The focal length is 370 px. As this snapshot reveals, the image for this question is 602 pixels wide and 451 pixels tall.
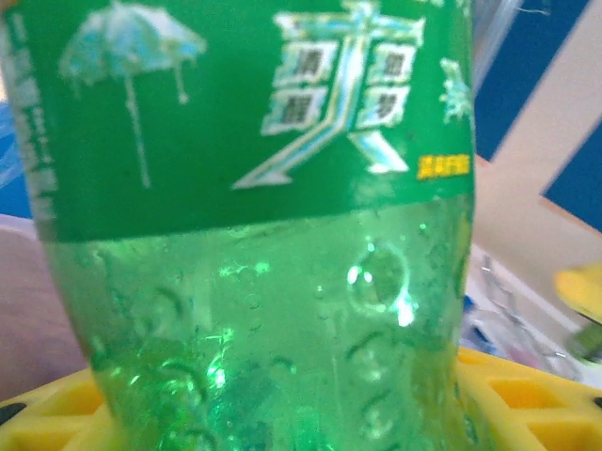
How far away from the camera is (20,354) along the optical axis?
25.7cm

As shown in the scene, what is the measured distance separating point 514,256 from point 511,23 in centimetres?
43.7

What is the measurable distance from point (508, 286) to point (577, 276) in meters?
0.459

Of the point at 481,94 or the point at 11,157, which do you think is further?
the point at 481,94

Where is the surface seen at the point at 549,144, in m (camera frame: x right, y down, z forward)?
(0.437, -0.142, 0.644)

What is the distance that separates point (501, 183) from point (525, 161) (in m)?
0.062

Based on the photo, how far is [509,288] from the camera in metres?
0.657

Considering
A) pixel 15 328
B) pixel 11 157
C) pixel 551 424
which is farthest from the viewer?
pixel 11 157

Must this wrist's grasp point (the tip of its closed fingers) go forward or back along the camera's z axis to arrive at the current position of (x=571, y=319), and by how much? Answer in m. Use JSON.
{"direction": "forward", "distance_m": 0.539}

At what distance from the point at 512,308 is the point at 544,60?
0.422 meters

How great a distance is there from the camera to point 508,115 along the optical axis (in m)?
0.683

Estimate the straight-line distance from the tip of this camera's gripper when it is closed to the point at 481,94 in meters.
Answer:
0.766

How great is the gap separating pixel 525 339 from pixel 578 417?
0.622 m

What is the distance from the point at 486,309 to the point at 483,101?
395 mm

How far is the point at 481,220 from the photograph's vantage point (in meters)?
0.784

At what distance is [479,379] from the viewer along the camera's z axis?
0.070 metres

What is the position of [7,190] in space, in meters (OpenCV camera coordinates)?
(-0.295, -0.035, 0.368)

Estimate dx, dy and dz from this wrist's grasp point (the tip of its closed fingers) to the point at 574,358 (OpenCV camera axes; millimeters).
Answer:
(422, 173, 475)

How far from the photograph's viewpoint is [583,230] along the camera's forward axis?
25.08 inches

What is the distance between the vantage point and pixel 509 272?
69.0cm

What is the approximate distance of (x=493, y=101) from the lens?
69.9 centimetres

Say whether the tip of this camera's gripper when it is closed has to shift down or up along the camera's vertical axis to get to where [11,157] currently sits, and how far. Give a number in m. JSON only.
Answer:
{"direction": "up", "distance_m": 0.100}

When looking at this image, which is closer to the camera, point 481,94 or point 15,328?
point 15,328

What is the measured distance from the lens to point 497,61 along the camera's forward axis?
2.209 ft

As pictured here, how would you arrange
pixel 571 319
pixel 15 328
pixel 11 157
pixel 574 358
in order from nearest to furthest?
1. pixel 15 328
2. pixel 11 157
3. pixel 574 358
4. pixel 571 319

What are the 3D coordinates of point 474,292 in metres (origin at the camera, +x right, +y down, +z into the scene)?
(0.299, 0.117, 0.636)

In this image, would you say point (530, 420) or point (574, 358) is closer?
point (530, 420)
